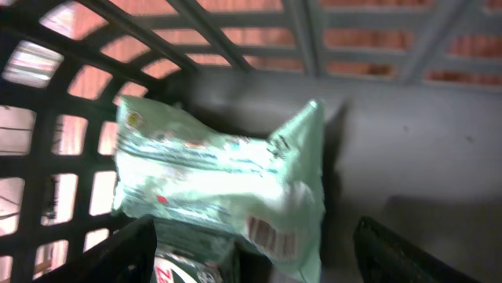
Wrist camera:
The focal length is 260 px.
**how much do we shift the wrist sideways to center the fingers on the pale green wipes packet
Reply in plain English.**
I'd say 0.3 inches to the left.

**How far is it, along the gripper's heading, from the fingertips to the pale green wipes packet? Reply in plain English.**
0.6 inches or so.

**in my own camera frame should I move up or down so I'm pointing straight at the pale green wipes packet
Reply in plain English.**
Shift up.

